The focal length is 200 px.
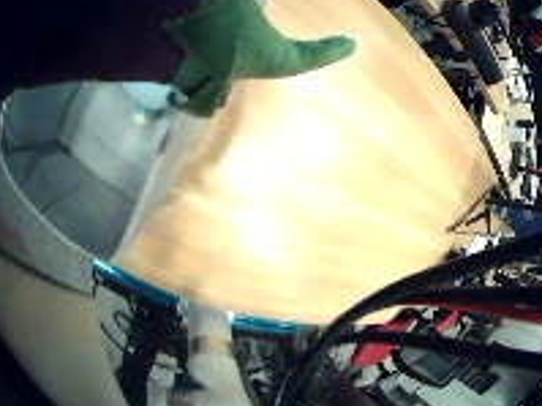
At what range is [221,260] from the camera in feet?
1.306

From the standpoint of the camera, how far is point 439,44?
1.821 ft

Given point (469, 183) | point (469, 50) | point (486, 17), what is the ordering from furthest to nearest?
1. point (469, 183)
2. point (469, 50)
3. point (486, 17)

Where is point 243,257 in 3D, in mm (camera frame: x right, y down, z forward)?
(-52, 103, 403)

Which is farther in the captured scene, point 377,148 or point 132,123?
point 377,148

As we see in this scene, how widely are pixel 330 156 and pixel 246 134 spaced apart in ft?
0.523

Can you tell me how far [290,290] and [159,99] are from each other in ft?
1.412

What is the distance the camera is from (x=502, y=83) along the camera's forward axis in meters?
0.330

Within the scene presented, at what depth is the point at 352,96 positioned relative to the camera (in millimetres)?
326

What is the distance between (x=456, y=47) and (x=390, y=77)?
0.249m

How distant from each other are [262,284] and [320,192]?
225 mm

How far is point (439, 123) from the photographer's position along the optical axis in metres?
0.390

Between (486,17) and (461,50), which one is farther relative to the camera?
(461,50)

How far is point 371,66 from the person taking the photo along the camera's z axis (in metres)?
0.307

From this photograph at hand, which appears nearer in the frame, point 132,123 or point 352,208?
point 132,123

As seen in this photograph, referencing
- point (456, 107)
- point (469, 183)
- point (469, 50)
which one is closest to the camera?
point (469, 50)

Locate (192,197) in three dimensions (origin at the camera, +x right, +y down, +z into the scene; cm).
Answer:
(-13.1, -0.4, 34.5)

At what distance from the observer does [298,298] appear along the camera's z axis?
47.1cm

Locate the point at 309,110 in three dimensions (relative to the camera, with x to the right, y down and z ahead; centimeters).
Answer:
(6.3, -15.7, 32.3)

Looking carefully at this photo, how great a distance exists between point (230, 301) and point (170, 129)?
0.385m

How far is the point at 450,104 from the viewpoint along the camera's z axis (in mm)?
376

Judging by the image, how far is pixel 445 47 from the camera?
54.1 centimetres

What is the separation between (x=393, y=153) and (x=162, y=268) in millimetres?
528
